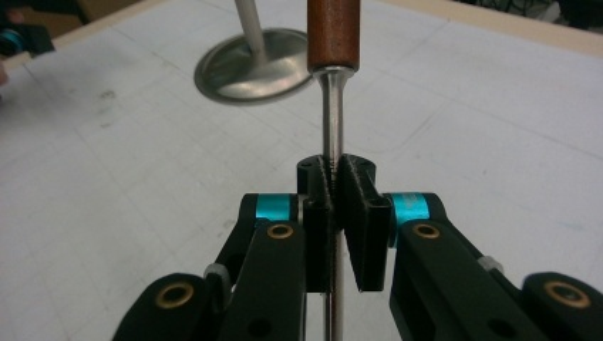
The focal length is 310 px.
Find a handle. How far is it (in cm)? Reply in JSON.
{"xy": [333, 14], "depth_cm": 10.1}
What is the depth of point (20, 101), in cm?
35.4
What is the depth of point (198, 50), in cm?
38.3
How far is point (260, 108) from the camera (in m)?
0.296
